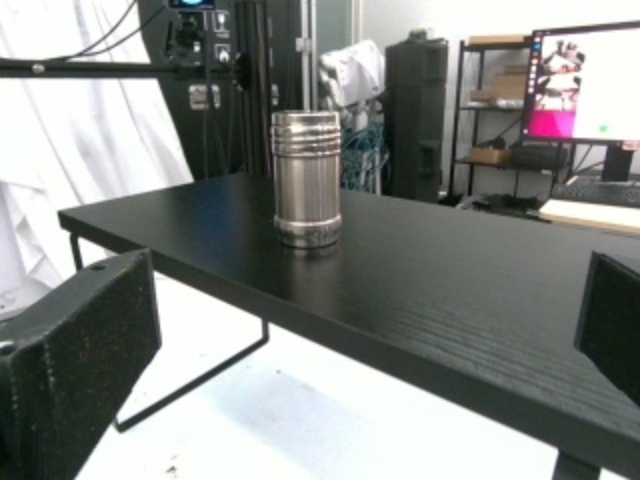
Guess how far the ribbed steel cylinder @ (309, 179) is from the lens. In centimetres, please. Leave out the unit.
25.1

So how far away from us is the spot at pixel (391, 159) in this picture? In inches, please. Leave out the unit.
99.9

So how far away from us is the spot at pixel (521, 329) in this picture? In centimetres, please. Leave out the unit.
17.6

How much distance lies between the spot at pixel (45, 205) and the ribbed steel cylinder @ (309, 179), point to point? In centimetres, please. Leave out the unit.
171.6

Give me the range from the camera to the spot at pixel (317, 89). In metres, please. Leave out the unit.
2.737

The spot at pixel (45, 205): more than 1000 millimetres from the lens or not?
Yes.

